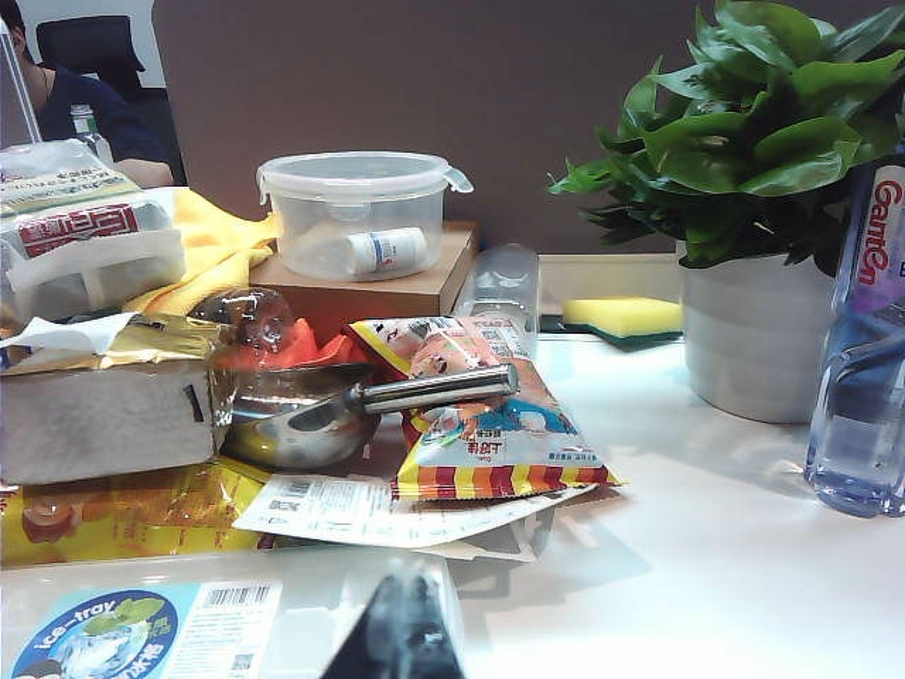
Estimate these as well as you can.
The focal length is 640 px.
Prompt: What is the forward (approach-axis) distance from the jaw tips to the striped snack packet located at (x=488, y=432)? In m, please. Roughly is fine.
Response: That'd be 0.23 metres.

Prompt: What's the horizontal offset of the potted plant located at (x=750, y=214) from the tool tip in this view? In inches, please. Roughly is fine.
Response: 6 inches right or so.

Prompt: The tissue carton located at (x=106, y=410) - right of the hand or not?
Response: no

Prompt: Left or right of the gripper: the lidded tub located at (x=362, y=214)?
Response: Left!

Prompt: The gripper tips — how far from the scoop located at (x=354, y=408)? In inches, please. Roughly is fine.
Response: Around 12 inches to the scoop located at (x=354, y=408).

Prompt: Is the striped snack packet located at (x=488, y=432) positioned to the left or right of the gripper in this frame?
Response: Should be right.

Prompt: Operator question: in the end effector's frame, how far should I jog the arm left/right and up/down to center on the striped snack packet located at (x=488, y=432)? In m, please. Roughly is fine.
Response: It's 0.02 metres right and 0.16 metres down in the gripper's frame.

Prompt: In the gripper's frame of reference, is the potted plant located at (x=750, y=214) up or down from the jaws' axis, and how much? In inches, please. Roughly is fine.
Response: The gripper's vertical error to the potted plant located at (x=750, y=214), expressed in its own frame, is 2 inches down.

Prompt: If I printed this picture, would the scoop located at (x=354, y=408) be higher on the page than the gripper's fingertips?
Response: Yes.

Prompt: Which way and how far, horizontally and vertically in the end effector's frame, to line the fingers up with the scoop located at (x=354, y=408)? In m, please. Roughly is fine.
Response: Aligning the claw with the scoop located at (x=354, y=408) in gripper coordinates takes 0.06 metres left and 0.16 metres down.

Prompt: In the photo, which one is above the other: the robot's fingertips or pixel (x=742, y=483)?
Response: In the photo, pixel (x=742, y=483) is above the robot's fingertips.

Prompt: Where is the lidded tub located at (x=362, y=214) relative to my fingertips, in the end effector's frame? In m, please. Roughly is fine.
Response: The fingertips will meet the lidded tub located at (x=362, y=214) after a gripper-frame move of 0.08 metres left, 0.10 metres down and 0.42 metres forward.

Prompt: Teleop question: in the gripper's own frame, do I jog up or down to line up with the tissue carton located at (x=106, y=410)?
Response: To aim directly at the tissue carton located at (x=106, y=410), the end effector must shift, in its own frame, down.

